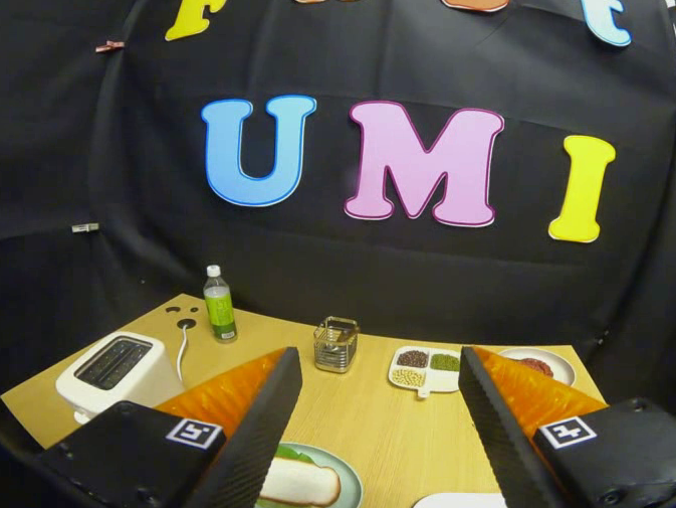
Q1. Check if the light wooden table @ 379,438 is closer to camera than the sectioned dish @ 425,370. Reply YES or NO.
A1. YES

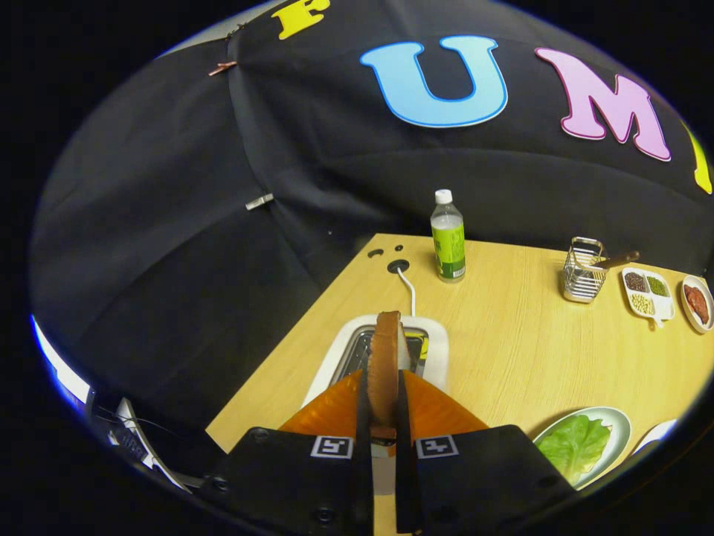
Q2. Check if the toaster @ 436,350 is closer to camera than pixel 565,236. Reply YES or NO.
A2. YES

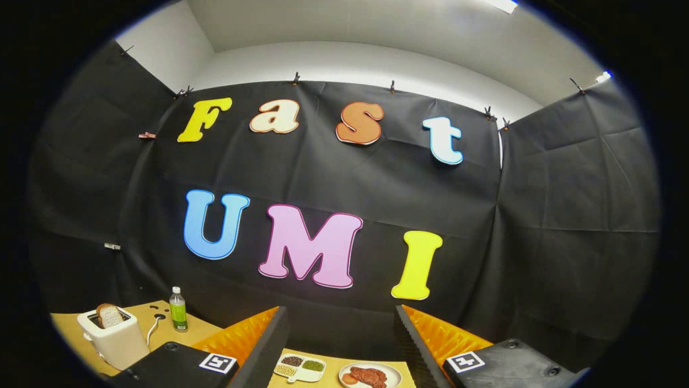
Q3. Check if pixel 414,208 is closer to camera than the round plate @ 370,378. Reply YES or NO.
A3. NO

